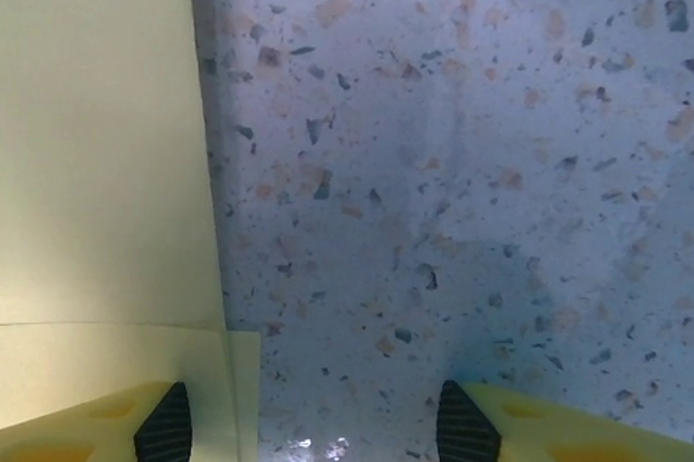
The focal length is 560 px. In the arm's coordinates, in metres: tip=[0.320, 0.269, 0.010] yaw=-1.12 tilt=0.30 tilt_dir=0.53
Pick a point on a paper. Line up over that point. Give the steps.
Paper: at (28, 178)
Going straight down, the gripper lands at: (315, 407)
Gap right in the picture ≈ -0.044 m
Gap up in the picture ≈ 0.039 m
Picture right, in the arm's axes = (cos(yaw), sin(yaw)) = (cos(-1.12), sin(-1.12)) = (0.436, -0.900)
Picture up, in the arm's axes = (-sin(yaw), cos(yaw)) = (0.900, 0.436)
Move = gap right · picture right + gap up · picture up = -0.044 · (0.436, -0.900) + 0.039 · (0.900, 0.436) = (0.016, 0.057) m
New position = tip + move = (0.320, 0.269) + (0.016, 0.057) = (0.336, 0.326) m
Distance to move = √(0.016² + 0.057²) = 0.059 m
Lined up before moving (within 0.02 m)? 0.059 ≥ 0.02, so no
